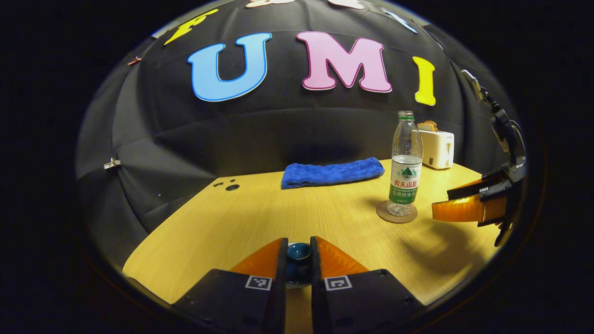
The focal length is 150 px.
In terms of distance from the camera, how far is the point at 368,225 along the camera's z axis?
235 mm

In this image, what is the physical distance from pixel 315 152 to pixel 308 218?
1.057 feet

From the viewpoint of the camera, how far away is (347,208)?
0.31 metres

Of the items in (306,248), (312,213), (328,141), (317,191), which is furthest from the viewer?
(328,141)

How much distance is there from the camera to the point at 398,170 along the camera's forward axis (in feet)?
0.69

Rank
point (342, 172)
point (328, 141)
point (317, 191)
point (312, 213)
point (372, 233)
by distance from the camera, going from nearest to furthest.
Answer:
point (372, 233)
point (312, 213)
point (317, 191)
point (342, 172)
point (328, 141)

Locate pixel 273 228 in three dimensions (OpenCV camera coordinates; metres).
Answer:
(-0.046, 0.136, 0.270)

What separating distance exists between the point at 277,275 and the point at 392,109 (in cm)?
63.8

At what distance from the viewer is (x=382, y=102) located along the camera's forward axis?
17.66 inches

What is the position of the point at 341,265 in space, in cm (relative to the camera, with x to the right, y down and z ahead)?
(3.2, 7.9, 8.3)

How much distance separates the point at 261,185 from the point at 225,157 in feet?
0.69

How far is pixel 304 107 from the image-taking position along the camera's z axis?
468mm

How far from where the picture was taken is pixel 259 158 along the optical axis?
0.57 meters

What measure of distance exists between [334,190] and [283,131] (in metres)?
0.29

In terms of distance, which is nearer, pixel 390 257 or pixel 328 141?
pixel 390 257

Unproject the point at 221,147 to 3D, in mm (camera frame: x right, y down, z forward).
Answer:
(-293, -91, 533)

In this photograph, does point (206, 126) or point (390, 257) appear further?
point (206, 126)

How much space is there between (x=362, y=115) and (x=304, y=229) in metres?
0.47

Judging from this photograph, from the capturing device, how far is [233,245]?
22.1 centimetres

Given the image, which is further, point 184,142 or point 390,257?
point 184,142

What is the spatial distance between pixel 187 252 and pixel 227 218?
5.75 inches

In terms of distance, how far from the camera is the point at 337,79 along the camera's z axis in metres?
0.41

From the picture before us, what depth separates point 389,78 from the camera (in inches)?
15.66
